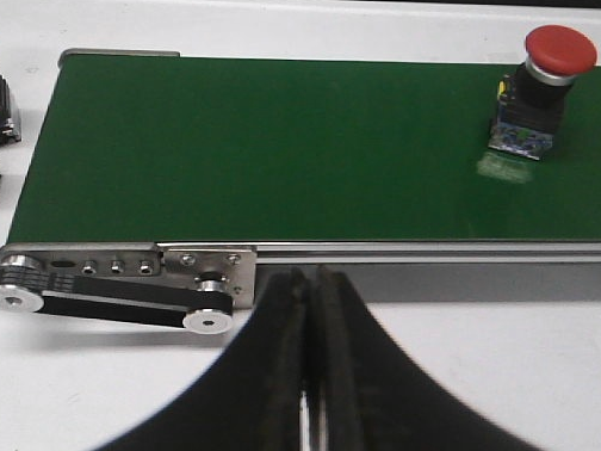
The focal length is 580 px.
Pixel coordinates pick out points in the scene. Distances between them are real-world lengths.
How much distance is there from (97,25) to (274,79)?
219 millimetres

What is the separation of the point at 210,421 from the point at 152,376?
294 mm

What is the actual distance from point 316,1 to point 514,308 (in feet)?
1.122

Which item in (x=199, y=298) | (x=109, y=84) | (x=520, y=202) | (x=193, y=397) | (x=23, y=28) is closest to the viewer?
(x=193, y=397)

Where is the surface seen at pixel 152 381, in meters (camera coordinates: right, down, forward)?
(-0.084, 0.087, 0.342)

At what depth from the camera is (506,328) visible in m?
0.375

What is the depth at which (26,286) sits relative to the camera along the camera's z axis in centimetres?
29.2

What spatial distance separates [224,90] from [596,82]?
0.852ft

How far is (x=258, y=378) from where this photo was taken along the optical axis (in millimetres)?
76

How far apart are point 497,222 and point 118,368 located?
0.758 feet

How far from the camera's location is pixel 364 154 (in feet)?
1.160

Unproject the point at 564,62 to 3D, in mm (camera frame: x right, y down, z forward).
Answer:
(144, -89, 314)

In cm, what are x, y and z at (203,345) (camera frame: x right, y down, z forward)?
(-5.8, 7.1, 35.6)

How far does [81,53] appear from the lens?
388mm

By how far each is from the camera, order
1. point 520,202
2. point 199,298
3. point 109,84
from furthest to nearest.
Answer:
point 109,84
point 520,202
point 199,298

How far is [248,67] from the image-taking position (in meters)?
0.391

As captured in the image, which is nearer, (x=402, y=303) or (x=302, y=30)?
(x=402, y=303)

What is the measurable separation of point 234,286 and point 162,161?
0.084m

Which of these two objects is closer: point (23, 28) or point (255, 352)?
point (255, 352)

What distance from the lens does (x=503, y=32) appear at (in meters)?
0.549

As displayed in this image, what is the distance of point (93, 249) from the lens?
0.304 metres

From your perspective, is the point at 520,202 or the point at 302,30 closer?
the point at 520,202

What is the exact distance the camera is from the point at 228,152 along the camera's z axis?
0.347 metres
